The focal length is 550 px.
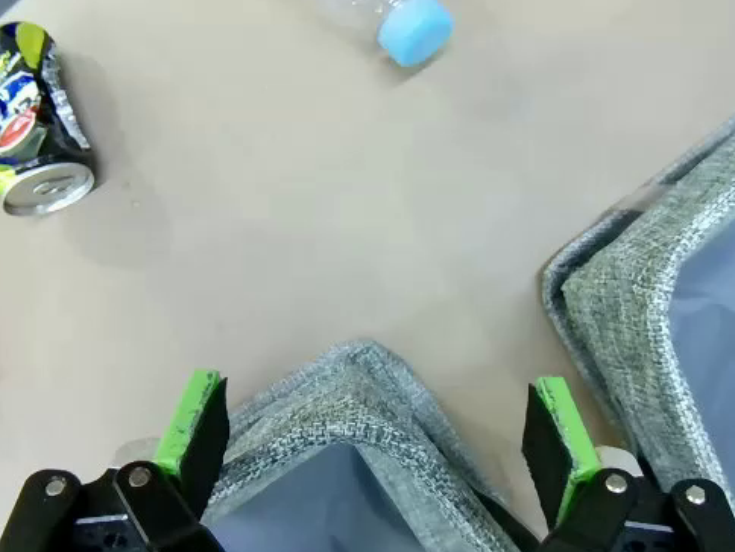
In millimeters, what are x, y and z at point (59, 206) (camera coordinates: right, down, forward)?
(-168, -37, 268)

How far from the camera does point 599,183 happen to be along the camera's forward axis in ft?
0.792

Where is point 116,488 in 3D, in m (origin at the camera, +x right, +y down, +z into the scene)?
(-0.049, 0.042, 0.095)

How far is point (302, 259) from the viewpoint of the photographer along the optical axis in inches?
10.03

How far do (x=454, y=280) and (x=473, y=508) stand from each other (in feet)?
0.400

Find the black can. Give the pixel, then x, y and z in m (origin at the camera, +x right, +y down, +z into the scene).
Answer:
(28, 120), at (-0.169, -0.076, 0.231)

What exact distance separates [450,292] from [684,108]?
0.153m

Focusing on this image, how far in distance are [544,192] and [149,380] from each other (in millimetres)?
213

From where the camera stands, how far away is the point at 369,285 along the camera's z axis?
0.823 ft

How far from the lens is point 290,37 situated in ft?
0.857

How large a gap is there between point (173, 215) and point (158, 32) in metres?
0.107

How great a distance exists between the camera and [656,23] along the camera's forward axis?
0.791 ft

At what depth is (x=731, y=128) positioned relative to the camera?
23.4 centimetres

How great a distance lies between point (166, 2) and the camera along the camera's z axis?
0.889 feet

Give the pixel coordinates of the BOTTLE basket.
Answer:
(356, 377)

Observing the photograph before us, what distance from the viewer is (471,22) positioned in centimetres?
25.2

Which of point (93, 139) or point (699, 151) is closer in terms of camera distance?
point (699, 151)
